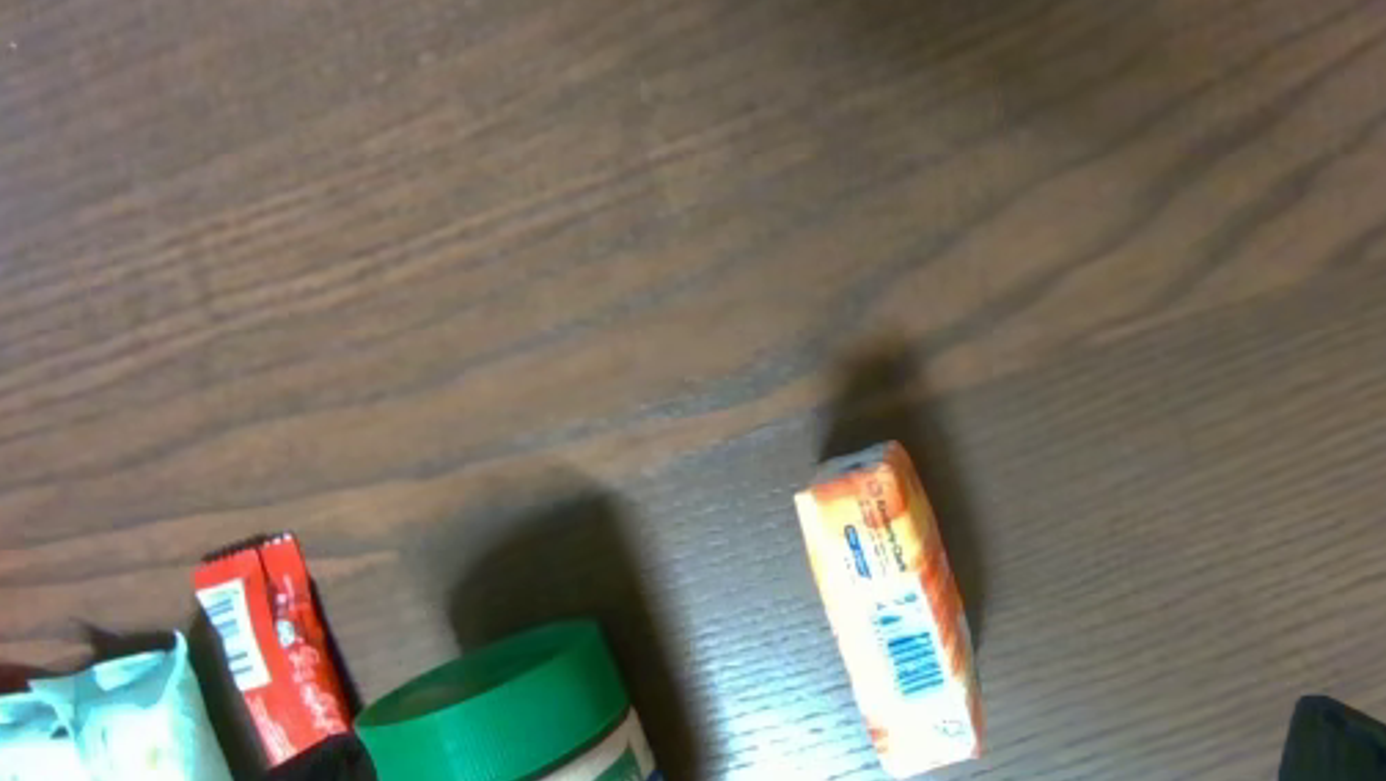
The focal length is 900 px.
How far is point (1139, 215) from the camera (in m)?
0.245
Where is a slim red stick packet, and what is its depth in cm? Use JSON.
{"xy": [251, 578], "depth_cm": 26.9}
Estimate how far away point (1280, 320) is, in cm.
24.6
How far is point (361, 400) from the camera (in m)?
0.266
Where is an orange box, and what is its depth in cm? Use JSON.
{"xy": [875, 551], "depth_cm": 20.6}
